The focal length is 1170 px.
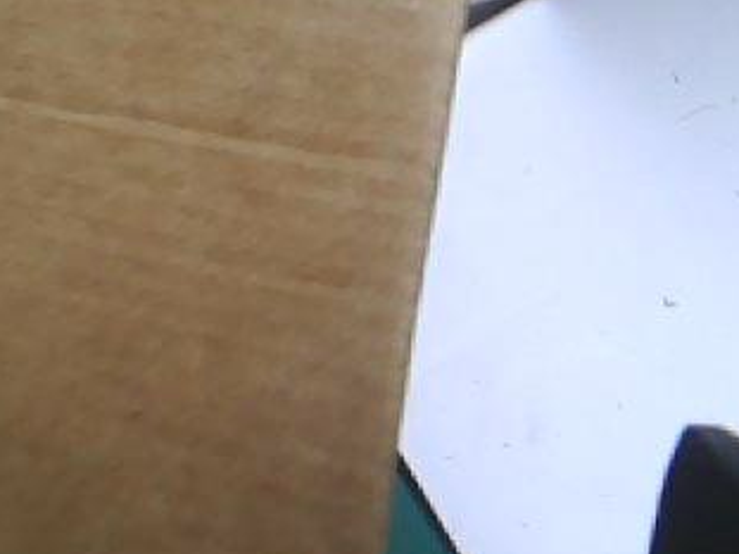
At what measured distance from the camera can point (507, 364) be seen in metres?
0.295

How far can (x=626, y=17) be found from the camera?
0.297m

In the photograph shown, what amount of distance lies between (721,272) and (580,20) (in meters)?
0.071

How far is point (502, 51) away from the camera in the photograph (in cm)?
29.0

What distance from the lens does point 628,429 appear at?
0.992 ft

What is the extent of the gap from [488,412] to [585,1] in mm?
103

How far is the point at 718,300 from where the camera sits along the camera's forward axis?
1.006 ft

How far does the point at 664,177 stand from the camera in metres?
0.302

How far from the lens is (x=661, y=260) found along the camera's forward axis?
0.303 metres

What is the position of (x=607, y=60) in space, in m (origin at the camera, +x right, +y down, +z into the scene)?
(0.058, -0.054, 0.297)

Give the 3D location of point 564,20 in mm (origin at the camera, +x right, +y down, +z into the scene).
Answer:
(47, -63, 294)

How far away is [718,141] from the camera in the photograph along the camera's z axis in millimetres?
305

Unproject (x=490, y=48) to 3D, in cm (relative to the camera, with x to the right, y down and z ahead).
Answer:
(2.9, -5.6, 29.0)

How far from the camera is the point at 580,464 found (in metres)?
0.300

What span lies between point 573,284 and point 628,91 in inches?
1.95
